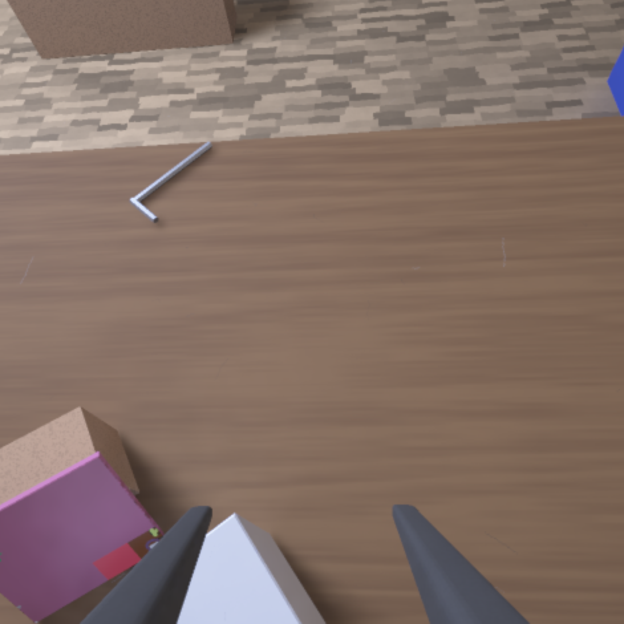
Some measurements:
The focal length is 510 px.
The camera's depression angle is 61°.
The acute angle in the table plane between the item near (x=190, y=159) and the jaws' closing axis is 45°.
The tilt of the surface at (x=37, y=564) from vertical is 33°.
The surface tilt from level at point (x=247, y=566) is 0°.
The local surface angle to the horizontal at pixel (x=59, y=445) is 0°.
